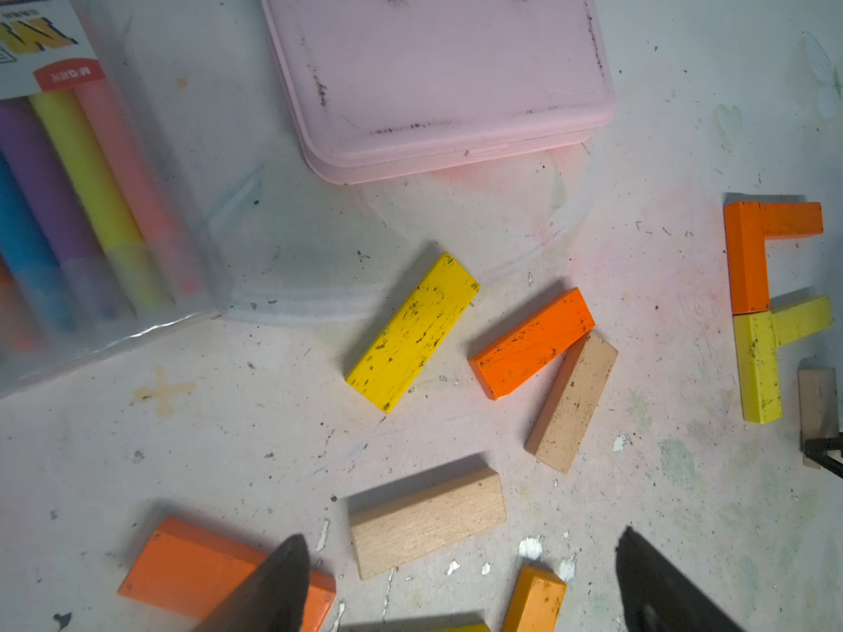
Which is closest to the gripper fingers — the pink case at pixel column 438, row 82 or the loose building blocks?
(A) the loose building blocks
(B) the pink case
A
